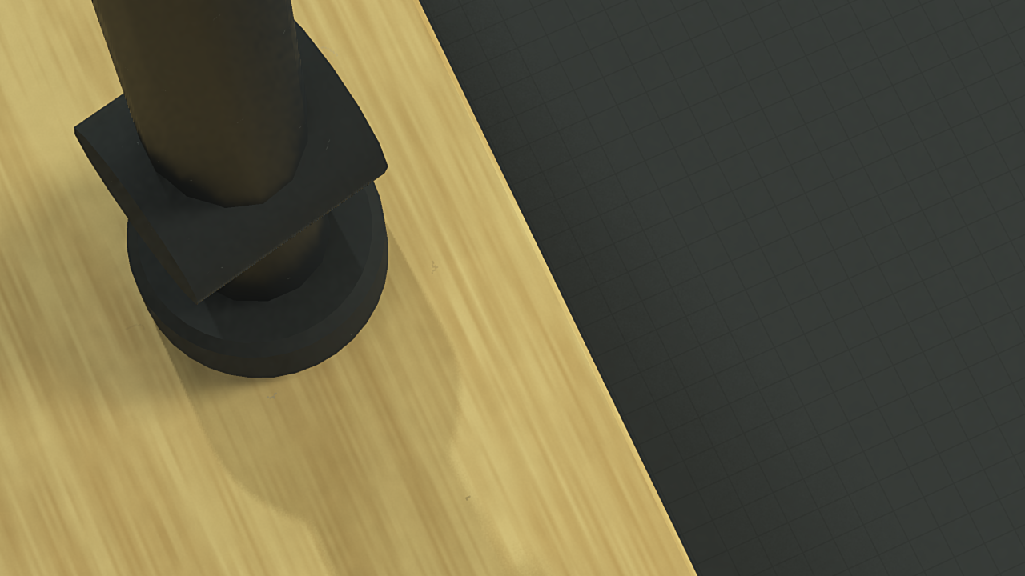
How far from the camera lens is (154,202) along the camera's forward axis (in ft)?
2.942

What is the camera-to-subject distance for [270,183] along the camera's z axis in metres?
0.896

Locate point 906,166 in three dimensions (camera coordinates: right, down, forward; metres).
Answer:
(0.249, -0.077, 1.936)

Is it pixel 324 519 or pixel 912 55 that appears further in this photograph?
pixel 912 55

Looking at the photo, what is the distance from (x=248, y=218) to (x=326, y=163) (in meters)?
0.029

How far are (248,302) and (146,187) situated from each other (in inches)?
4.54

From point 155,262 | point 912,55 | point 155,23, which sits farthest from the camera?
point 912,55

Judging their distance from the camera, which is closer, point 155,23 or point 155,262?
point 155,23

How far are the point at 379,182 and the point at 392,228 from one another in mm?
17

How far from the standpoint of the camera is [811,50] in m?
1.958

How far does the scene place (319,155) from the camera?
91.0cm

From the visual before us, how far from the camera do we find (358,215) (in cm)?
101.3

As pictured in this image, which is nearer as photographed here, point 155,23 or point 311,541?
point 155,23

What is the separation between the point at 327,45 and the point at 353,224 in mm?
85

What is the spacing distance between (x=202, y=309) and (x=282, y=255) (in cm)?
5.1

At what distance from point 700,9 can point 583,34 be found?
7.7cm

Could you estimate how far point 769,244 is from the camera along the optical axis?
1.922 meters

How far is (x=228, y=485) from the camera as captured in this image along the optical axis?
1024mm

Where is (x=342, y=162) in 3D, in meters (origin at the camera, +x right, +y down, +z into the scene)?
(-0.051, -0.037, 0.915)

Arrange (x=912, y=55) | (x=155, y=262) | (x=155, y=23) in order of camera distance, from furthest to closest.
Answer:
(x=912, y=55) → (x=155, y=262) → (x=155, y=23)

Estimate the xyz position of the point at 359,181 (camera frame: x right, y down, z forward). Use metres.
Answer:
(-0.046, -0.032, 0.927)

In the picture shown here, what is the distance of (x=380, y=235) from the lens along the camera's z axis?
3.326ft

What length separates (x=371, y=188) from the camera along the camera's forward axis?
3.339 ft
